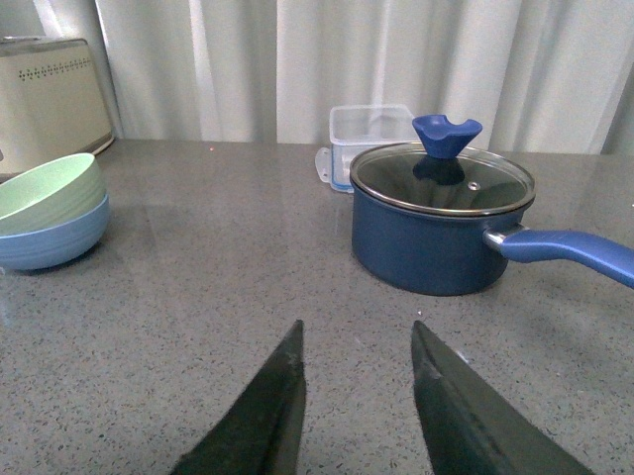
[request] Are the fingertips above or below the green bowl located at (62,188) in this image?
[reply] below
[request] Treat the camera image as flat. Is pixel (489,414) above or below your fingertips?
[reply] below
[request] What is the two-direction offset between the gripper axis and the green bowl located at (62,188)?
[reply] 22.9 centimeters to the left / 5.9 centimeters down
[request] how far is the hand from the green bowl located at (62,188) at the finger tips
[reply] roughly 33.7 centimeters
